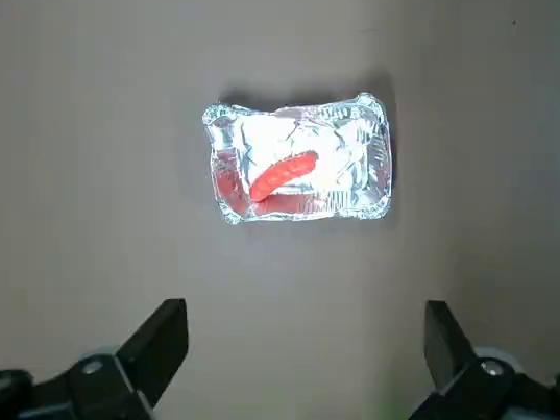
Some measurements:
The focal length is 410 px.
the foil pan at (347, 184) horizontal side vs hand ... right
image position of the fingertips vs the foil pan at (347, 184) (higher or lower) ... lower
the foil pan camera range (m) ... 0.54
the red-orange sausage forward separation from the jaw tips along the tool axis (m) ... 0.38
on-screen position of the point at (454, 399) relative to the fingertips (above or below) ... below
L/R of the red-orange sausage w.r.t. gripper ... left
